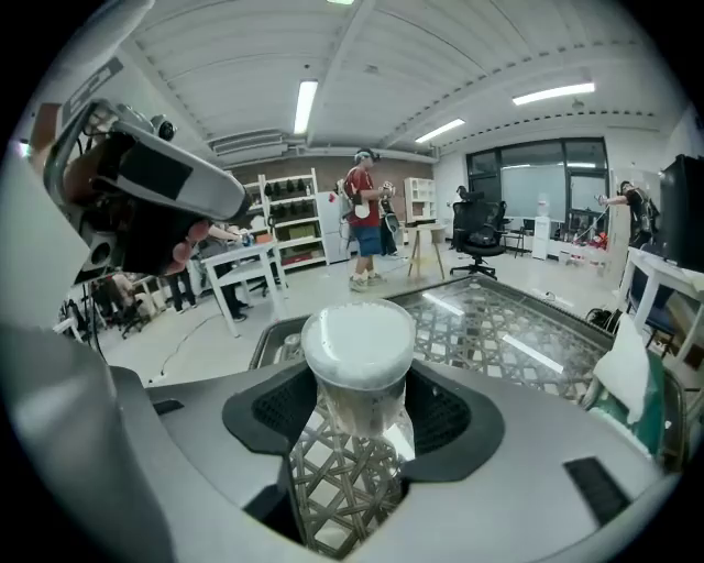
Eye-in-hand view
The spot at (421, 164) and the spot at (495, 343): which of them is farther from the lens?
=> spot at (421, 164)
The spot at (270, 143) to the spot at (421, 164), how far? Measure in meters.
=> 4.11
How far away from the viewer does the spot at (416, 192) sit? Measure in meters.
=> 4.29
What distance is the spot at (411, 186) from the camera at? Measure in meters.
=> 4.14
